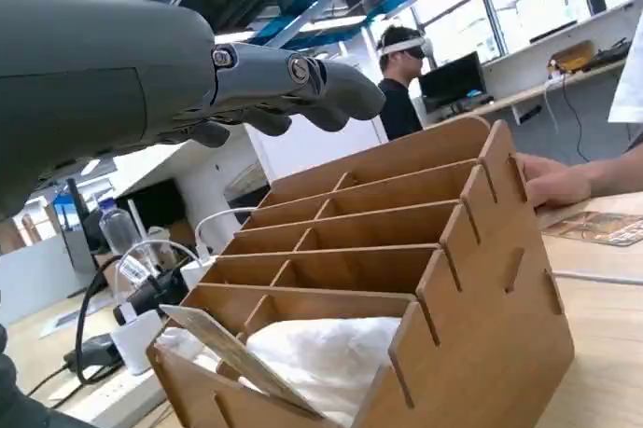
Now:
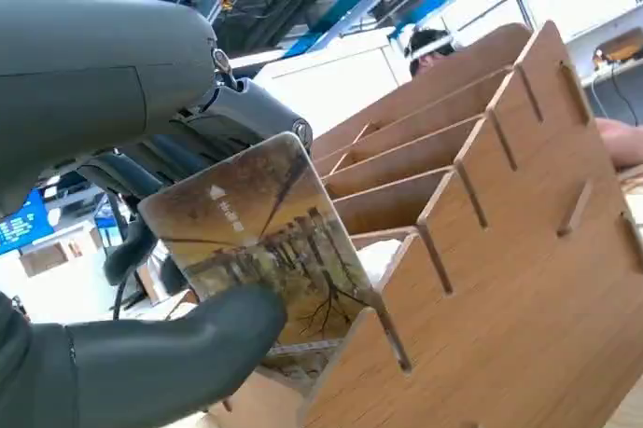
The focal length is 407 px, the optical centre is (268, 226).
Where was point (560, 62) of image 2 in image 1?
[508, 154]
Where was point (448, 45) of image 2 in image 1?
[418, 47]
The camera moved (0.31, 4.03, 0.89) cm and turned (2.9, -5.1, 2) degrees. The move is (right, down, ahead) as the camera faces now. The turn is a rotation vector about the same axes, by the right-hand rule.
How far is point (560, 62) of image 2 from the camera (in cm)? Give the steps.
Same point in image 1: (508, 154)
Lens distortion: small
Corrected for the turn = (508, 154) rotated by (-2.9, 5.1, -2) degrees = (555, 162)
Parallax in y = 162 - 62 = 100 px
Pixels from centre = 162 - 226 = -64 px
Depth = (focal length * move down - pixels from centre * move ahead) / parallax = (407 * 4.03 - (-64) * 0.89) / 100 = (1640.21 - (-56.96)) / 100 = 1697.17 / 100 = 17.0 cm
